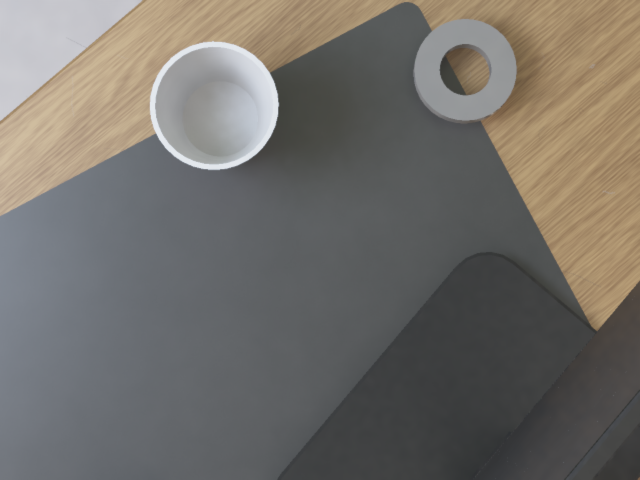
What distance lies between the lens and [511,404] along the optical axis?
1470mm

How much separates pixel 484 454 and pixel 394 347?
0.282 feet

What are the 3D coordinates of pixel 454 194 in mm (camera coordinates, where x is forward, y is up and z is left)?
(1486, 28, -84)

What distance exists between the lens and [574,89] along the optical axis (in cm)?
149.0

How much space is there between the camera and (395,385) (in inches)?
57.90

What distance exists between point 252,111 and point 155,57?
0.230 feet

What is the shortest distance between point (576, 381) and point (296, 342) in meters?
0.301

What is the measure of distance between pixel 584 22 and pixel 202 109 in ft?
0.804

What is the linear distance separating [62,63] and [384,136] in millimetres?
671

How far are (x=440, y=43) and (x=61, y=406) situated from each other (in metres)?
0.325

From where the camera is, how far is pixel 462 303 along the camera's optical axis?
1.473 metres

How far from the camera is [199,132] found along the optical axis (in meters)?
1.485

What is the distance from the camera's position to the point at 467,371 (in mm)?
1471

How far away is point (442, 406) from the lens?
1.470 m

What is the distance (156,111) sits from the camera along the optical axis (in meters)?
1.409

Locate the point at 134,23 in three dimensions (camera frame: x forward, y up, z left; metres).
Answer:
(1.493, 0.136, 0.116)

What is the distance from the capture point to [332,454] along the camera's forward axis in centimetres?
146.9

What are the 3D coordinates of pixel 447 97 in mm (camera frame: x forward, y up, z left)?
(1470, 88, -79)
